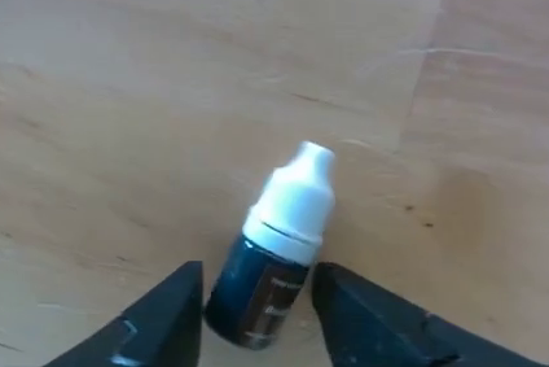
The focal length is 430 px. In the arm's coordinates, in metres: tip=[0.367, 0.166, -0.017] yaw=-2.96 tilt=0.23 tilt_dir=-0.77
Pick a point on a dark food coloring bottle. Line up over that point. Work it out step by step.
Dark food coloring bottle: at (263, 285)
Going straight down, the gripper lands at: (271, 284)
Error right in the image: about -0.002 m
Error up in the image: about 0.008 m
Image right, in the arm's axes = (cos(yaw), sin(yaw)) = (cos(-2.96), sin(-2.96)) = (-0.984, -0.181)
Image up, in the arm's axes = (-sin(yaw), cos(yaw)) = (0.181, -0.984)
Move = error right * image right + error up * image up = -0.002 * (-0.984, -0.181) + 0.008 * (0.181, -0.984) = (0.003, -0.008) m
Target = tip + move = (0.367, 0.166) + (0.003, -0.008) = (0.370, 0.158) m
Distance to move = sqrt(0.003^2 + (-0.008)^2) = 0.009 m
Lined up before moving (within 0.02 m)? 0.009 < 0.02, so yes
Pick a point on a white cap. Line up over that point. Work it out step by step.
White cap: at (297, 193)
Going straight down, the gripper lands at: (271, 284)
Error right in the image: about 0.005 m
Error up in the image: about 0.027 m
Image right, in the arm's axes = (cos(yaw), sin(yaw)) = (cos(-2.96), sin(-2.96)) = (-0.984, -0.181)
Image up, in the arm's axes = (-sin(yaw), cos(yaw)) = (0.181, -0.984)
Move = error right * image right + error up * image up = 0.005 * (-0.984, -0.181) + 0.027 * (0.181, -0.984) = (0.000, -0.027) m
Target = tip + move = (0.367, 0.166) + (0.000, -0.027) = (0.367, 0.139) m
Distance to move = sqrt(0.000^2 + (-0.027)^2) = 0.027 m
Lined up before moving (within 0.02 m)? 0.027 >= 0.02, so no
